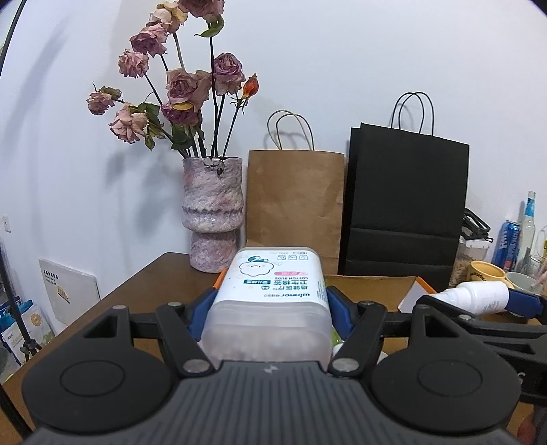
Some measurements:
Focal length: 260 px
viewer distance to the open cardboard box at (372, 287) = 39.6 cm
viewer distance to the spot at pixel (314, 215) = 51.9 cm
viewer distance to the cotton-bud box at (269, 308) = 11.5 cm
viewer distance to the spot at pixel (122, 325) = 7.6 cm
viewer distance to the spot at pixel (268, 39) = 49.3 cm
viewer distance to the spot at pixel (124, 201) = 65.4 cm
